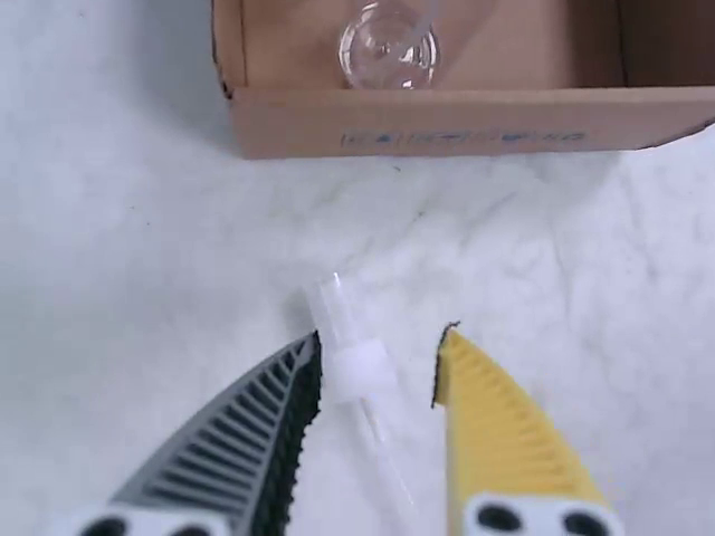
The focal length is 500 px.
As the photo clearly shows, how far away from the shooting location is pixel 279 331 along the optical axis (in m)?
0.186

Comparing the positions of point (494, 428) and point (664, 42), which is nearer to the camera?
point (494, 428)

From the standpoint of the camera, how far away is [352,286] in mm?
192

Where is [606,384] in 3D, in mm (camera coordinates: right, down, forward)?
(99, 46, 201)

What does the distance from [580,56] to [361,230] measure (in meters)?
0.121

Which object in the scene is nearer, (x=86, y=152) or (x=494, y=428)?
(x=494, y=428)

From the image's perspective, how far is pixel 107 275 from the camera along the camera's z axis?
18.0 centimetres

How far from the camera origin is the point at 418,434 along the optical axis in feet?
0.616

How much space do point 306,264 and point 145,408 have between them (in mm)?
75

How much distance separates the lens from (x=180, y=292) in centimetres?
18.3

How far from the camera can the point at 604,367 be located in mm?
202

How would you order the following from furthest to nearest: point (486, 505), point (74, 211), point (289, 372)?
point (74, 211) > point (289, 372) > point (486, 505)

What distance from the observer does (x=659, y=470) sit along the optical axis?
201 mm

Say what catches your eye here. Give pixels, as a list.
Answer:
- cardboard box (446,117)

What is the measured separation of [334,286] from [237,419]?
97 millimetres

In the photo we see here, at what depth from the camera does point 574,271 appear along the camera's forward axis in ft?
0.674

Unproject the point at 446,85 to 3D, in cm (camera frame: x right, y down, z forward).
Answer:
(3.6, -7.5, 20.6)

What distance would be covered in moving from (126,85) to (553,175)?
172mm
